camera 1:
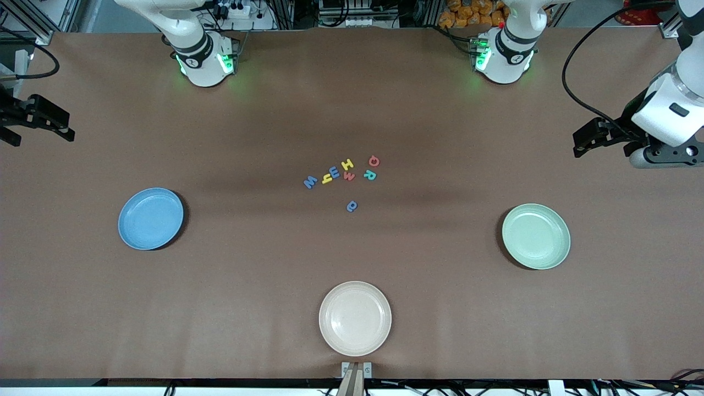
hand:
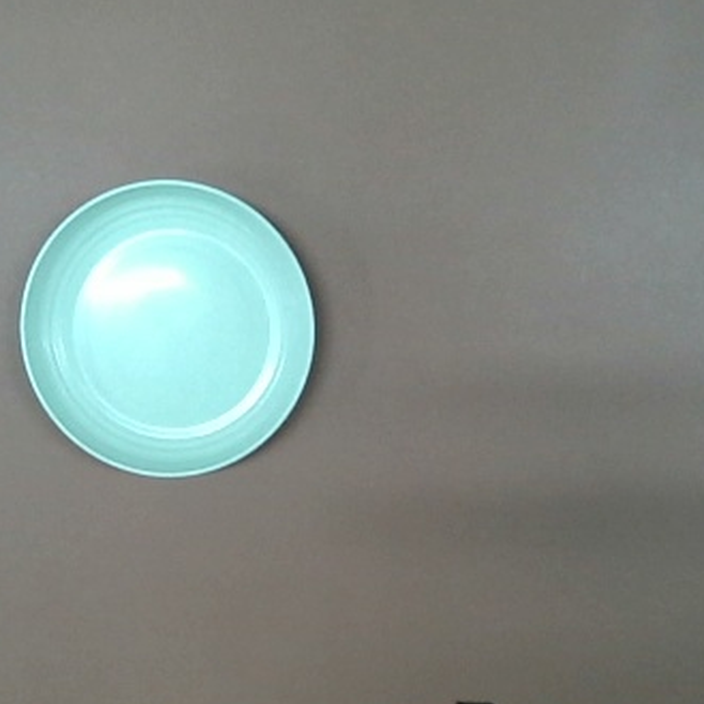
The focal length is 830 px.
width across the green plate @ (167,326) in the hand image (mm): 201
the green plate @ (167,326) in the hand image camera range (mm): 581
